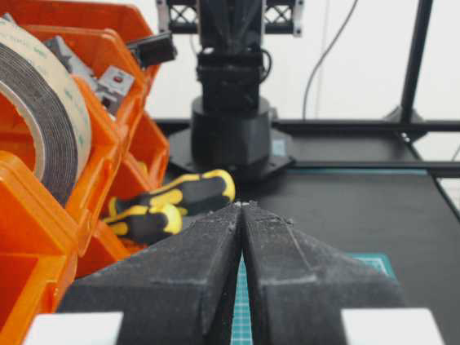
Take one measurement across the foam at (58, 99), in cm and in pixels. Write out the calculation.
Physical span ~ 3.0 cm
Edge pixels: (20, 116), (79, 91)
Span in pixels = sqrt((79 - 20)**2 + (116 - 91)**2) = 64 px
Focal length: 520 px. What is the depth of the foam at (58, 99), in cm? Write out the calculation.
Distance from the camera = focal length * physical span / span in pixels = 520 * 3.0 / 64 = 24.4 cm
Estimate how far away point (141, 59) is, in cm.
41.6
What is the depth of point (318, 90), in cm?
186.5
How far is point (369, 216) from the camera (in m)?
0.71
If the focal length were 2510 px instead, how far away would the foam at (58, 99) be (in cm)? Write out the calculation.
Distance from the camera = focal length * physical span / span in pixels = 2510 * 3.0 / 64 = 117.7 cm
